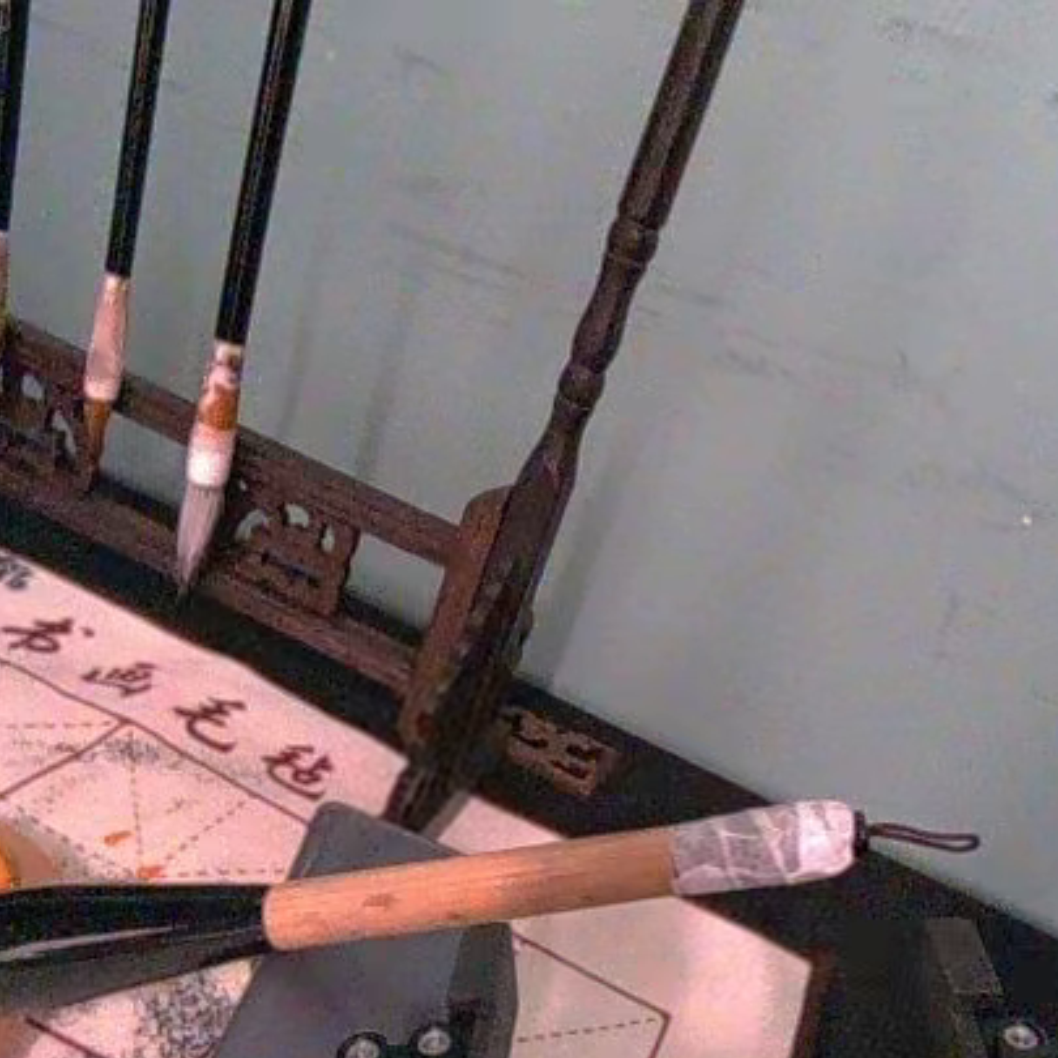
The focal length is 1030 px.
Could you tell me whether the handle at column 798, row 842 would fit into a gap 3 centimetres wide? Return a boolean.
True

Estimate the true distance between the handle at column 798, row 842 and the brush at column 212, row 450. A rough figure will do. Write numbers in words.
Twenty-two centimetres

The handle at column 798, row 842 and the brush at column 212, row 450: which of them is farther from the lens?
The brush

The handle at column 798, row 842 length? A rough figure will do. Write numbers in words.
Eleven centimetres

